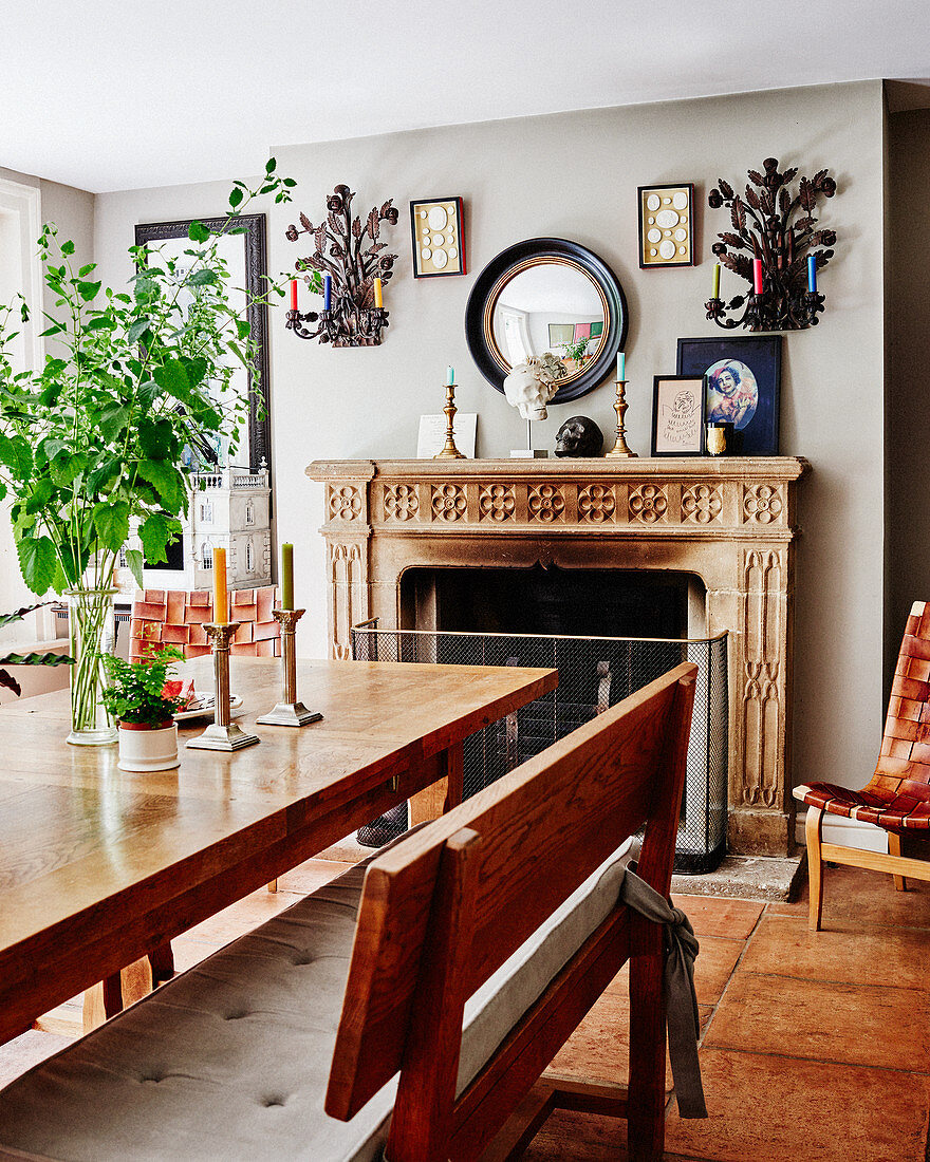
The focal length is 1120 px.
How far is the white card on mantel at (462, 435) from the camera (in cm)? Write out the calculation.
Endpoints: (418, 435), (476, 435)
Actual size ~ 22.1 cm
Size in the image = 476 - 418 = 58 px
Distance from the camera = focal length * actual size / size in the image = 1120 * 22.1 / 58 = 426.8 cm
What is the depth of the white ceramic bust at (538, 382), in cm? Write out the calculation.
Endpoints: (550, 351), (521, 417)
Actual size ~ 25.5 cm
Size in the image = sqrt((550 - 521)**2 + (417 - 351)**2) = 72 px
Distance from the camera = focal length * actual size / size in the image = 1120 * 25.5 / 72 = 396.7 cm
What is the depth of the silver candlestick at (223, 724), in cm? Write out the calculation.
Endpoints: (235, 622), (221, 751)
Actual size ~ 21.8 cm
Size in the image = sqrt((235 - 221)**2 + (751 - 622)**2) = 130 px
Distance from the camera = focal length * actual size / size in the image = 1120 * 21.8 / 130 = 187.8 cm
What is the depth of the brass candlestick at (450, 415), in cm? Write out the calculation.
Endpoints: (448, 383), (459, 458)
Actual size ~ 27.6 cm
Size in the image = sqrt((459 - 448)**2 + (458 - 383)**2) = 76 px
Distance from the camera = focal length * actual size / size in the image = 1120 * 27.6 / 76 = 406.7 cm
